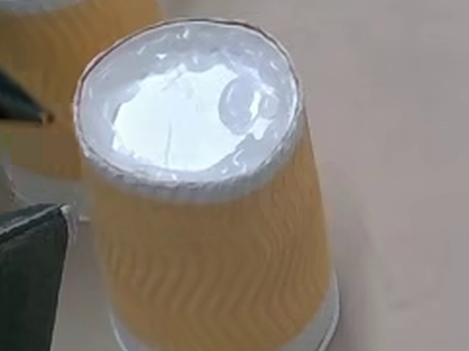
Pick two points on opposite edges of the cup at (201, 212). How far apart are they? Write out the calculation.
Real span ≈ 5.8 cm
Endpoints: (93, 232), (320, 192)
Span in the image = sqrt((320 - 93)^2 + (232 - 192)^2) = 230 px
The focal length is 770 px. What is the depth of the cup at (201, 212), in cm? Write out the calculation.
Depth = focal length * real span / span in the image = 770 * 5.8 / 230 = 19.4 cm
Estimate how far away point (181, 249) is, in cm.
18.0
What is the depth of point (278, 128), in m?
0.18
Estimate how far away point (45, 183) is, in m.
0.25
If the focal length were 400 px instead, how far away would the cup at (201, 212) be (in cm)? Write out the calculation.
Depth = focal length * real span / span in the image = 400 * 5.8 / 230 = 10.1 cm
